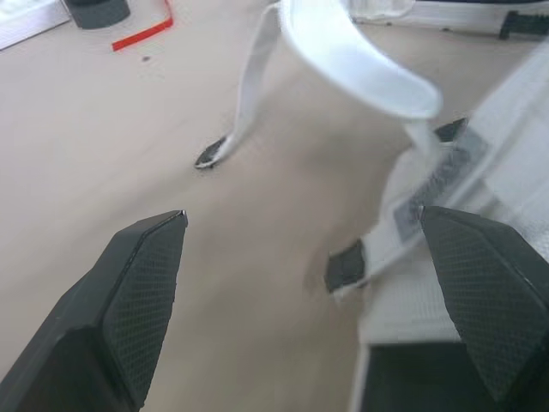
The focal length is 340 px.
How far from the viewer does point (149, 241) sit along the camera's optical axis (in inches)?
2.99

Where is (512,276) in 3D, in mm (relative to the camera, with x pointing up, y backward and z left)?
(-14, -64, -45)

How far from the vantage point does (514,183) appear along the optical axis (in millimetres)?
91

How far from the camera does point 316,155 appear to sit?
20.3 centimetres

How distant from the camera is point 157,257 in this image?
7.9cm

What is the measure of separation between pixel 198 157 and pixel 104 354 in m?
0.172

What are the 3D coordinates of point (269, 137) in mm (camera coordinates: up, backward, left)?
(45, -222, 4)

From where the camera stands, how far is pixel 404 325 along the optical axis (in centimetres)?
10.3

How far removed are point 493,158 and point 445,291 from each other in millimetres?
41

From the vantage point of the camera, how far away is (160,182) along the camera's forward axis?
8.14 inches

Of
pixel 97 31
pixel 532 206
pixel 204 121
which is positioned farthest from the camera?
pixel 97 31

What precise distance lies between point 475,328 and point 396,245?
38 mm

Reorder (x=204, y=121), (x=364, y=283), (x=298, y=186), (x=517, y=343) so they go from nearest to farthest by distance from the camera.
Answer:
(x=517, y=343), (x=364, y=283), (x=298, y=186), (x=204, y=121)

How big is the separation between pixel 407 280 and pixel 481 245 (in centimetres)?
3.9

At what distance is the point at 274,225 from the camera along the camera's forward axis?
169mm

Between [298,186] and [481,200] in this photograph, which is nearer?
[481,200]

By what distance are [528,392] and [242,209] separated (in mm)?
140

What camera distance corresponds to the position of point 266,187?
0.190m

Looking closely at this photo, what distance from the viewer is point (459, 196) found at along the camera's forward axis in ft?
0.330

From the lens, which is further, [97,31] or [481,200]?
[97,31]

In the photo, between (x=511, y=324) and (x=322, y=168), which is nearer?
(x=511, y=324)

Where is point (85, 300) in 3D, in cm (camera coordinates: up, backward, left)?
(-1.7, -6.0, 3.4)

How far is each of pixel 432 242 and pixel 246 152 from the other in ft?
0.471
